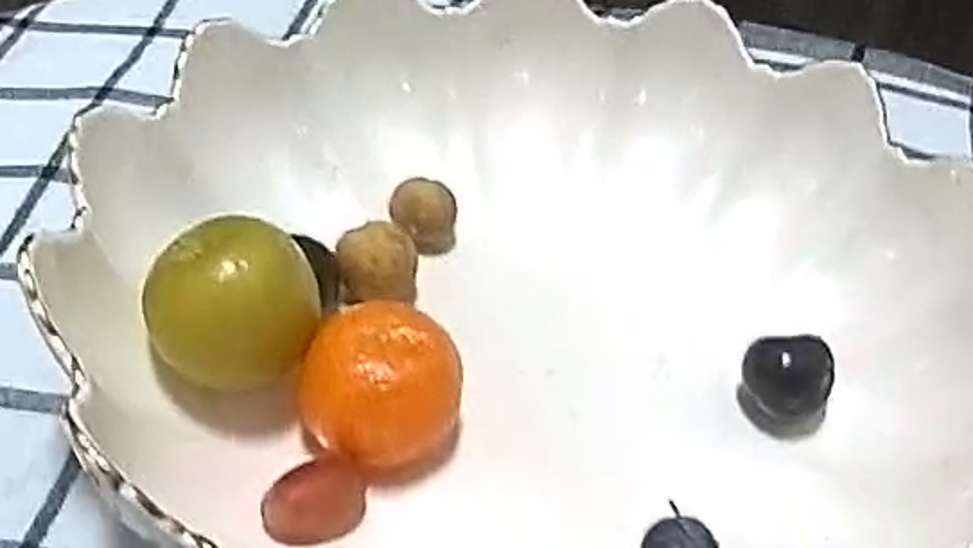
Query: In the camera image, which way does the gripper travel when it goes straight from the green fruit at 228,302 over to the dark cherry at 785,383: left or right?
Result: right
Query: Explaining to a person looking back at the camera: is the green fruit at 228,302 on their right or left relative to the dark cherry at 785,383?
Result: right
